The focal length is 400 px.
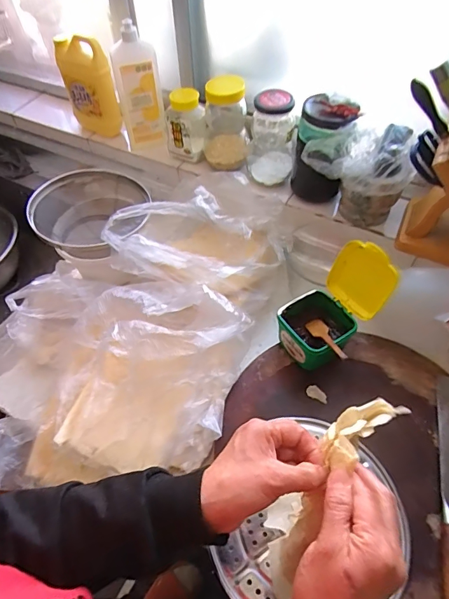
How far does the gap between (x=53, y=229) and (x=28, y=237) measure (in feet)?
1.328

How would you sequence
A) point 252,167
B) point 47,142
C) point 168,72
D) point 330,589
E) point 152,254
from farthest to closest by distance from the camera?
point 168,72, point 47,142, point 252,167, point 152,254, point 330,589

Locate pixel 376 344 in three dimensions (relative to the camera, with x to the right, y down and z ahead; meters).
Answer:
(0.252, 0.074, 0.680)

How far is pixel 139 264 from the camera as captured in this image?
63.2 cm

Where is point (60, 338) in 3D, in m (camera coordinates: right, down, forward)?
(-0.290, 0.069, 0.705)

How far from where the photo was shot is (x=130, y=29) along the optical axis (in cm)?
74.0

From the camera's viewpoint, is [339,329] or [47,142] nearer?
[339,329]

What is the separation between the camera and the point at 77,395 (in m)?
0.611

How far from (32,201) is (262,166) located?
17.54 inches

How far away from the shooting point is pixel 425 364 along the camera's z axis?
0.659 metres

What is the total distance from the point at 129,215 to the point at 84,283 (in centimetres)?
14.2

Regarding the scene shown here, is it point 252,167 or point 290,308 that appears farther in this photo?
point 252,167

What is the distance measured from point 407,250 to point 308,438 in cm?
48.2

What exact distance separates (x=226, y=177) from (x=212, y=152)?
12.0cm

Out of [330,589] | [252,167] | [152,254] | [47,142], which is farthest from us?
[47,142]

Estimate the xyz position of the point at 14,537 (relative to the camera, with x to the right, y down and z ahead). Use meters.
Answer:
(-0.160, 0.181, 0.306)

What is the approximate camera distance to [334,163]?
2.177 ft

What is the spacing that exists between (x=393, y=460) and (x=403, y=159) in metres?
0.452

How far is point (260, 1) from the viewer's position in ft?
2.793

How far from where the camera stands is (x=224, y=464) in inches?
13.08

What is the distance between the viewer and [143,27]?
115.9cm

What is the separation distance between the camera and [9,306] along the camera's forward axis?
0.632 m

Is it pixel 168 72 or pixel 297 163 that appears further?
pixel 168 72
